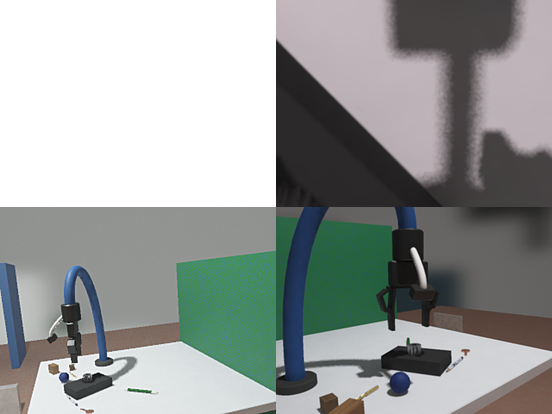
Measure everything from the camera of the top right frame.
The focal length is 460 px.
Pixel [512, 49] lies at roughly 20.4 cm from the camera.
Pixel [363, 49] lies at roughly 19.6 cm from the camera.
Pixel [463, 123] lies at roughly 21.6 cm from the camera.
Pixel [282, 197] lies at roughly 17.0 cm from the camera.
